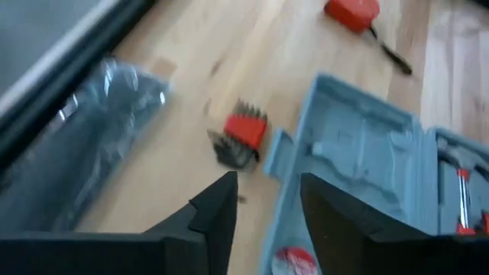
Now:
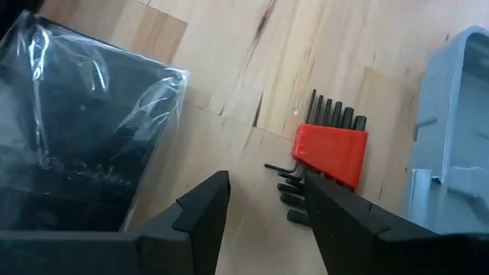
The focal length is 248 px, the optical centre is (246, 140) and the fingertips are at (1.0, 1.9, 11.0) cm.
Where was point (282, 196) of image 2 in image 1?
[215, 146]
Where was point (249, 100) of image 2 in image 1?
[205, 100]
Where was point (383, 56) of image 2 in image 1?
[284, 86]
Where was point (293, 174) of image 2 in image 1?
[222, 136]
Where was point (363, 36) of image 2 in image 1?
[274, 75]
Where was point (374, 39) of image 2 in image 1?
[280, 78]
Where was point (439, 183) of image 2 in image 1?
[292, 143]
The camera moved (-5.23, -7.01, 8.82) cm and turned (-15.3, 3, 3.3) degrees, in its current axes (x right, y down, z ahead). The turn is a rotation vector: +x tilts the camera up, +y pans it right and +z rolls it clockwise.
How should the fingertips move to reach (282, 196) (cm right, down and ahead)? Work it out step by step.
Same point in image 1: (215, 146)
Lens distortion: small
With the camera's turn undone = (215, 146) rotated by (15.3, -3, -3.3) degrees = (199, 81)
Shift in y = 81 - 196 = -115 px
Pixels from centre = 81 - 140 = -59 px
Depth = (focal length * move down - pixels from centre * move ahead) / shift = (248 * (-7.01) - (-59) * 8.82) / (-115) = (-1738.48 - (-520.38)) / (-115) = -1218.1 / (-115) = 10.6 cm
Right of the camera = (x - centre x) * depth / focal length = (282 - 246) * 10.6 / 248 = 1.5 cm
Down from the camera = (y - centre y) * depth / focal length = (196 - 140) * 10.6 / 248 = 2.4 cm
From the fingertips = (right, down, depth) - fingertips = (1.5, 2.4, 10.6) - (1.0, 1.9, 11.0) = (0.5, 0.5, -0.4) cm
Between the fingers? yes
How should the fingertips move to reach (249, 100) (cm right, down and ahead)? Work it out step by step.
Same point in image 1: (205, 100)
Lens distortion: small
With the camera's turn undone = (205, 100) rotated by (15.3, -3, -3.3) degrees = (183, 30)
Shift in y = 30 - 100 = -70 px
Pixels from centre = 30 - 140 = -110 px
Depth = (focal length * move down - pixels from centre * move ahead) / shift = (248 * (-7.01) - (-110) * 8.82) / (-70) = (-1738.48 - (-970.2)) / (-70) = -768.28 / (-70) = 11.0 cm
Right of the camera = (x - centre x) * depth / focal length = (249 - 246) * 11.0 / 248 = 0.1 cm
Down from the camera = (y - centre y) * depth / focal length = (100 - 140) * 11.0 / 248 = -1.8 cm
From the fingertips = (right, down, depth) - fingertips = (0.1, -1.8, 11.0) - (1.0, 1.9, 11.0) = (-0.9, -3.7, 0.0) cm
Between the fingers? no
